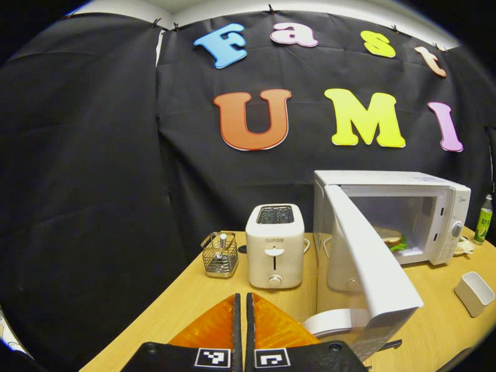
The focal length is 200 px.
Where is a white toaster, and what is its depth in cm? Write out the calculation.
Pixel: (275, 244)
Edge pixels: (247, 248), (303, 245)
Size in the image = sqrt((303 - 247)**2 + (248 - 245)**2) = 56 px
Actual size ~ 10.6 cm
Depth = focal length * actual size / size in the image = 200 * 10.6 / 56 = 37.9 cm
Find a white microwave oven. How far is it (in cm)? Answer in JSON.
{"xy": [413, 214], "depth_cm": 41.8}
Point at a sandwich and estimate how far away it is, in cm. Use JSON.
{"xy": [392, 238], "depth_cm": 39.0}
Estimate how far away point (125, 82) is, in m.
0.497
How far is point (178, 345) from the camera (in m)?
0.073
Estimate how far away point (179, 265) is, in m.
0.821
